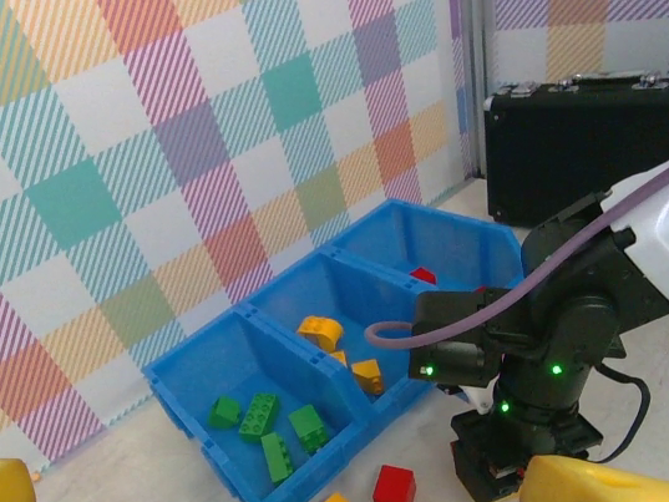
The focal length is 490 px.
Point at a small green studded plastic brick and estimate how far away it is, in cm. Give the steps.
Pixel: (263, 410)
Edges: (249, 441), (271, 393)
Size in pixels = √((271 − 249)² + (441 − 393)²) = 53 px
True size ≈ 6.7 cm
Depth = focal length × true size / size in pixels = 490 × 6.7 / 53 = 61.9 cm
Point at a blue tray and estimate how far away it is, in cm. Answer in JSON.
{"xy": [355, 280], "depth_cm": 66.8}
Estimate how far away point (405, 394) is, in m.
0.55
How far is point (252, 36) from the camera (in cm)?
65.4
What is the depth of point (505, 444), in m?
0.40
